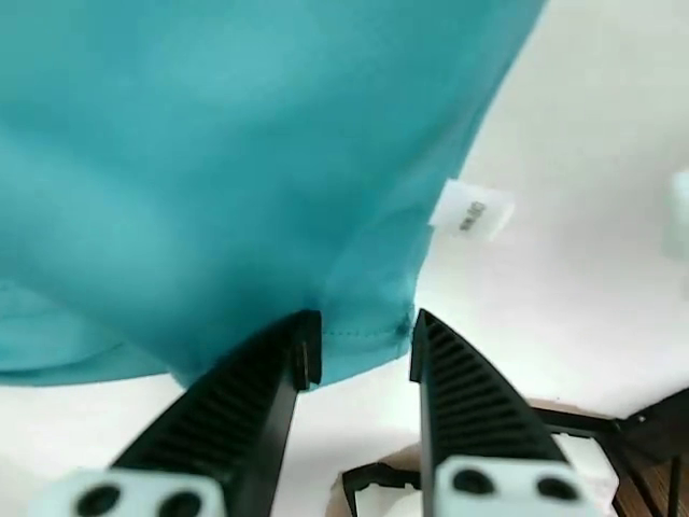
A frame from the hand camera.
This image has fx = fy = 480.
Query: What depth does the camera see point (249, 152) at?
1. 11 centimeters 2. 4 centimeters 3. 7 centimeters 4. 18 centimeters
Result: 1. 11 centimeters
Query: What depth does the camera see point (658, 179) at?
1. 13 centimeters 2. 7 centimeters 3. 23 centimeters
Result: 1. 13 centimeters
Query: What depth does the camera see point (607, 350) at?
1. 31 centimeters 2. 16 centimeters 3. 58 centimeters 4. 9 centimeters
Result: 2. 16 centimeters
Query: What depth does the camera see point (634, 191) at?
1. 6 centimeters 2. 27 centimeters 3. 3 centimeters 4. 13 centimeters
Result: 4. 13 centimeters
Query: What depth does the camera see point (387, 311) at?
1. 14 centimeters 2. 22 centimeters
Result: 1. 14 centimeters
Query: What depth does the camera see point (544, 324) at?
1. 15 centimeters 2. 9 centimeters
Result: 1. 15 centimeters
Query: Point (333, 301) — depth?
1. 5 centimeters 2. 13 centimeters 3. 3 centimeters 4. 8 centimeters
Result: 2. 13 centimeters
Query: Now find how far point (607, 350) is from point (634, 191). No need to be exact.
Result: 6 centimeters.
